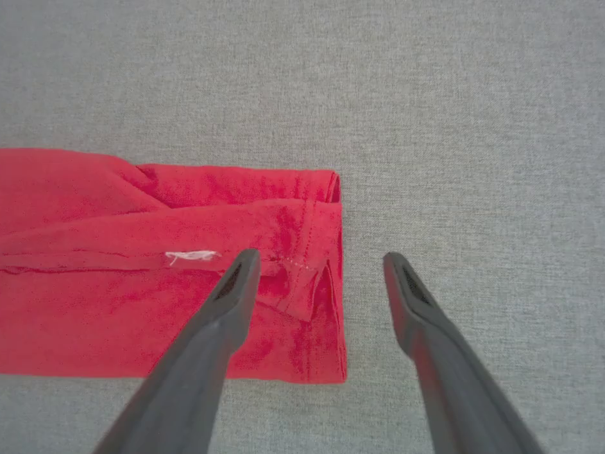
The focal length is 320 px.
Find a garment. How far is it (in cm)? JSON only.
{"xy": [70, 248], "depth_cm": 16.9}
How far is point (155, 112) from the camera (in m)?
0.198
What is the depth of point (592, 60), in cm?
16.9
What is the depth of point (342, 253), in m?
0.168
